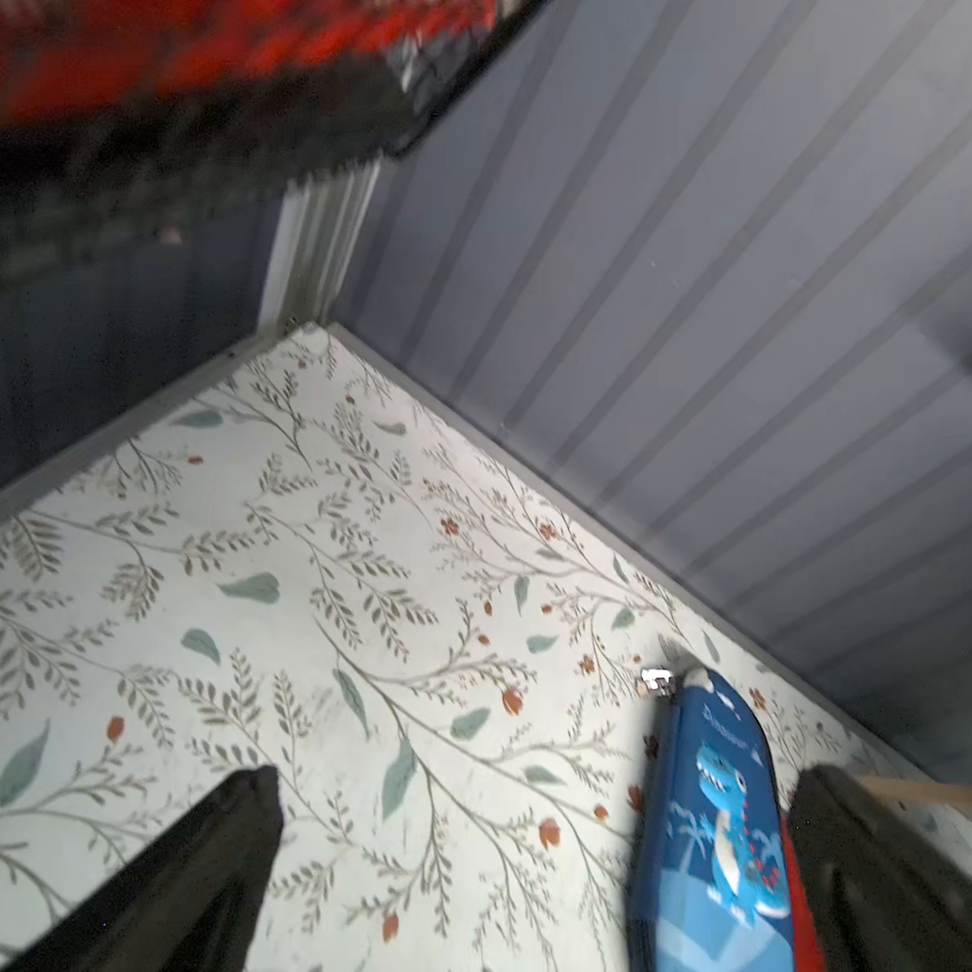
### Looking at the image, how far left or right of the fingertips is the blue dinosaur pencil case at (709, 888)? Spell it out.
Eleven centimetres to the right.

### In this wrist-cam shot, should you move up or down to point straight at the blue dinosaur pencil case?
Down.

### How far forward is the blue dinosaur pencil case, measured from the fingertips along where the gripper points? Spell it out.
Twelve centimetres.

